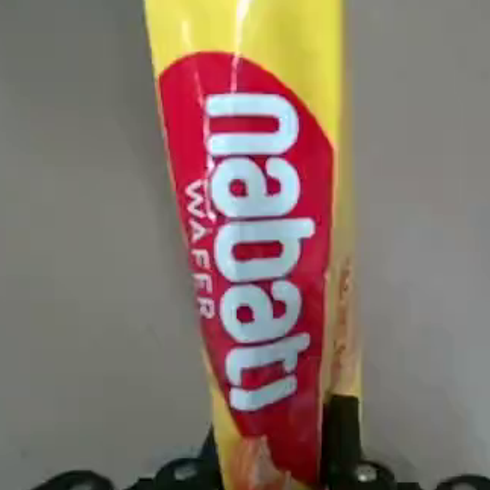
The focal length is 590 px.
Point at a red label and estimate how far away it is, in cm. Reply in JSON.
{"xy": [249, 150], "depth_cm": 8.2}
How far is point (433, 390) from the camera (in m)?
0.344
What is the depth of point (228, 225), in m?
0.085
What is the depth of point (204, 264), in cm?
8.7
